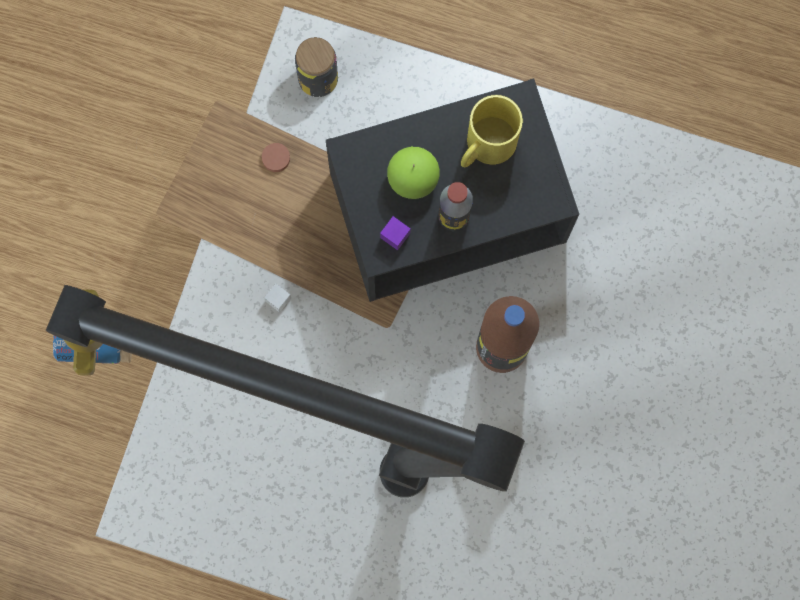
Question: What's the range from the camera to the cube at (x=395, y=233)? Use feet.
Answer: 8.9 feet

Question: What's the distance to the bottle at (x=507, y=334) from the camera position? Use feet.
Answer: 8.7 feet

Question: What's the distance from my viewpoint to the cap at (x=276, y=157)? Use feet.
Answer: 9.7 feet

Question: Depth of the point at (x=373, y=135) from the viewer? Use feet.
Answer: 9.1 feet

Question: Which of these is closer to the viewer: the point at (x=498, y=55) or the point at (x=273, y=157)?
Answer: The point at (x=273, y=157)

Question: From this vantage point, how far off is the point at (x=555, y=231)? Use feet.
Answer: 9.7 feet

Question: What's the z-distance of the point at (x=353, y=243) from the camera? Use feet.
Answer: 9.5 feet

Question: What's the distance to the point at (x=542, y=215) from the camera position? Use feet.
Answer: 9.0 feet

